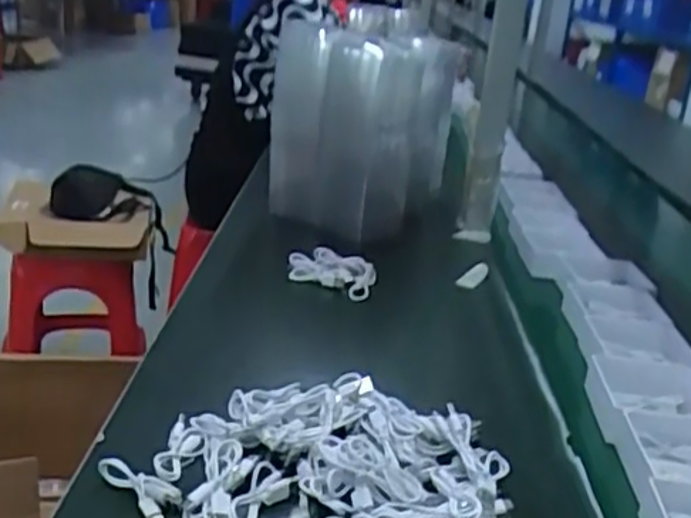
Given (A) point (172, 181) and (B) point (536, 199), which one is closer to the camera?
(B) point (536, 199)

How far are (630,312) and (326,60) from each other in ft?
1.672

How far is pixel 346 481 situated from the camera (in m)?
0.576

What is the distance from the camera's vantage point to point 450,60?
1.287 metres

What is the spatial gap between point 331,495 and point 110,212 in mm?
1517

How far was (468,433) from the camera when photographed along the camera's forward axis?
62.5cm

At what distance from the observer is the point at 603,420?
730 mm

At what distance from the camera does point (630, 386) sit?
2.568 feet

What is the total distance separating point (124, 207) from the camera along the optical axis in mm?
2027

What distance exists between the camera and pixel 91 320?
2.136 metres

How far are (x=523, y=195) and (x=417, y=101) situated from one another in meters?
0.367

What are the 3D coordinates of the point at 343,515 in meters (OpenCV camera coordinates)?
(-0.001, 0.177, 0.554)

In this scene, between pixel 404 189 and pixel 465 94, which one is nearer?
pixel 404 189

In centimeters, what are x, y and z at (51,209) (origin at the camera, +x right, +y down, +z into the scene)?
(-71.3, -11.9, 195.4)

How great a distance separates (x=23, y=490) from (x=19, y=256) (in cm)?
76.7

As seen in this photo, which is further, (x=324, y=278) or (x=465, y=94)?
(x=465, y=94)

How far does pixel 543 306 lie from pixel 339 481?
0.625 meters

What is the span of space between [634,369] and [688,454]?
12.2 centimetres

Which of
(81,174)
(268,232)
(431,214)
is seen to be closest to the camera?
(268,232)

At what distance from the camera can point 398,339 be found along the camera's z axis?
3.529 feet

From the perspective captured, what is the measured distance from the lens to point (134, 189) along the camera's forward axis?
6.586 ft

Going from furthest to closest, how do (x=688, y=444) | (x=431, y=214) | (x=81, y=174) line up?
(x=81, y=174) → (x=431, y=214) → (x=688, y=444)

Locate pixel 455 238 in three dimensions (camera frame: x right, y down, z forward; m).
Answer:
(0.166, -0.031, 1.217)
